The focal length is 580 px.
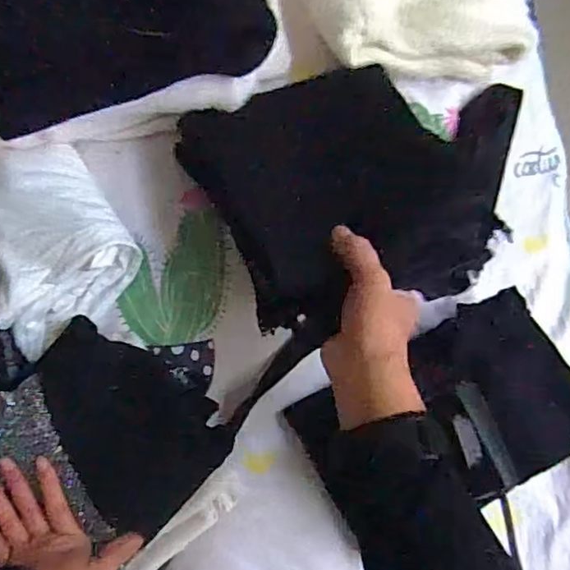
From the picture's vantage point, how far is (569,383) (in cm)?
52.5

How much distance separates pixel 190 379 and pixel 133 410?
58 mm

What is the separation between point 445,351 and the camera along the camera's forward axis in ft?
1.71

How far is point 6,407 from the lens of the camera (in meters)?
0.50

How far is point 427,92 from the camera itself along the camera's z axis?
620 mm

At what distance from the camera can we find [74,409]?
49.2 centimetres

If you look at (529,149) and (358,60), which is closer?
(358,60)

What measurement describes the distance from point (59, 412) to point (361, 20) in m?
0.44

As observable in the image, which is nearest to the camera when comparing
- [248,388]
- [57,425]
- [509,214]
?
[57,425]

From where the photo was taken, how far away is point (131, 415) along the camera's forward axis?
505 mm

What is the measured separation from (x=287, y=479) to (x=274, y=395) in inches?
3.10

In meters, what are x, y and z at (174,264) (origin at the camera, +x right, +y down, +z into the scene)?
(-0.108, -0.018, 0.548)

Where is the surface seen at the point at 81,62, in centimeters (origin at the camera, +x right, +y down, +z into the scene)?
(-17.7, -19.0, 49.6)

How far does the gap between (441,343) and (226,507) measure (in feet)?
0.80

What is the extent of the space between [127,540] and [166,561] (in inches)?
2.12

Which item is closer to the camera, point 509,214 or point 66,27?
point 66,27

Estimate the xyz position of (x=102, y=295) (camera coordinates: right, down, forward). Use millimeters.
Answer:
(-178, 11, 540)

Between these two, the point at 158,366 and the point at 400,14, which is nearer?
the point at 158,366

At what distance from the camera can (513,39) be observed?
23.05 inches

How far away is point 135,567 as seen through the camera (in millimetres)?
513

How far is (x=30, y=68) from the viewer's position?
489 millimetres

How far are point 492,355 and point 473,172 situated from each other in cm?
19.9

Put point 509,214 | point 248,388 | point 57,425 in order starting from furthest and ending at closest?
point 509,214 > point 248,388 > point 57,425
